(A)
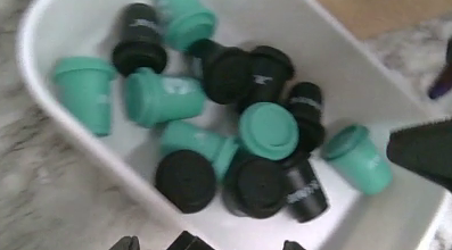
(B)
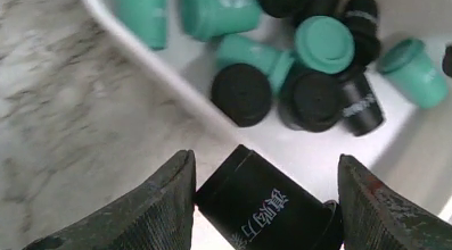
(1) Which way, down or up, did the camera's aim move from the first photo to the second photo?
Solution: down
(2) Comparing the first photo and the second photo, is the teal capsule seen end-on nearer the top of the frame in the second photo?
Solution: yes
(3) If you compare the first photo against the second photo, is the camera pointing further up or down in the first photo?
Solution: up
